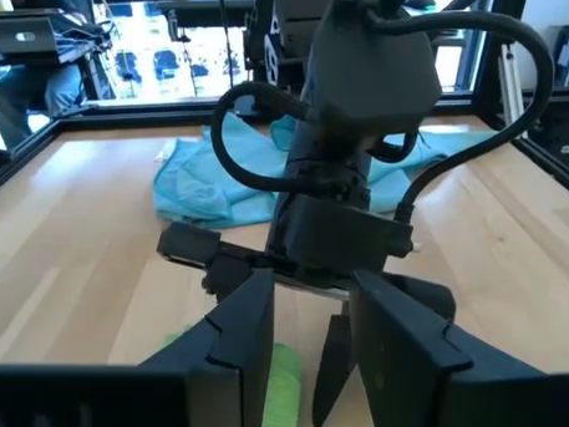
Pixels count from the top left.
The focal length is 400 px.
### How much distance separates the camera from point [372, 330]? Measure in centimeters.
~8.3 cm

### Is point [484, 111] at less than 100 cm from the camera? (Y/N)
Y

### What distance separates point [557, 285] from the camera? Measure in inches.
~13.5 in

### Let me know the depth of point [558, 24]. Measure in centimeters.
~273.1 cm

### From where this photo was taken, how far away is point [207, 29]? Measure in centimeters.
~111.7 cm

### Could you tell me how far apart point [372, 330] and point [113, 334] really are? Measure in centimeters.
~28.1 cm

